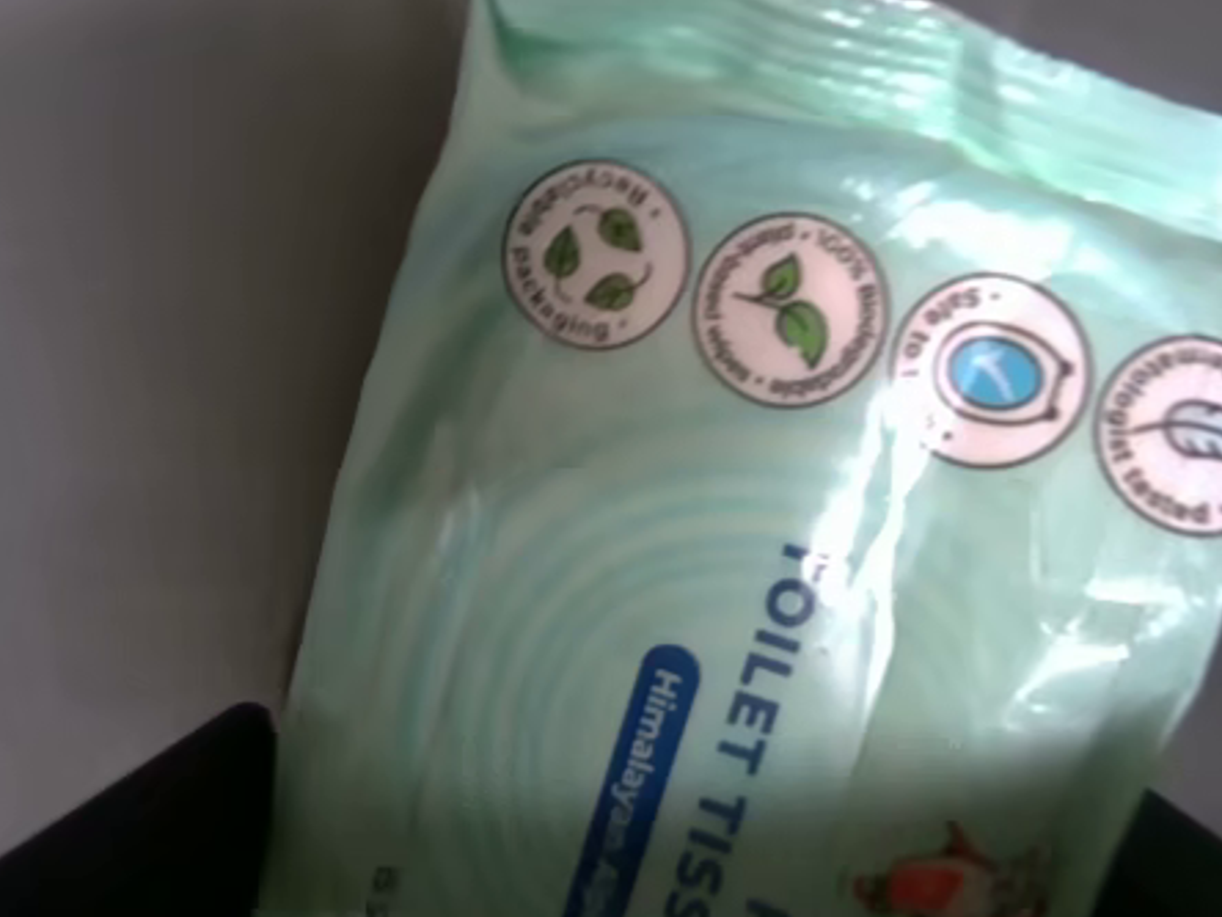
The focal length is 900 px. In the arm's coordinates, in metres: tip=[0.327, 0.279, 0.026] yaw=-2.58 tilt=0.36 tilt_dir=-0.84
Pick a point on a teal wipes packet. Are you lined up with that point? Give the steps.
Teal wipes packet: at (871, 315)
Where the gripper would land: (605, 753)
Offset right in the image ≈ 0.021 m
Offset up in the image ≈ 0.046 m
Image right, in the arm's axes = (cos(yaw), sin(yaw)) = (cos(-2.58), sin(-2.58)) = (-0.846, -0.533)
Image up, in the arm's axes = (-sin(yaw), cos(yaw)) = (0.533, -0.846)
Move = offset right × image right + offset up × image up = 0.021 × (-0.846, -0.533) + 0.046 × (0.533, -0.846) = (0.007, -0.050) m
Target = tip + move = (0.327, 0.279) + (0.007, -0.050) = (0.334, 0.229) m
Length of the move = √(0.007² + (-0.050)²) = 0.050 m
Lined up (within 0.02 m)? 0.050 ≥ 0.02, so no
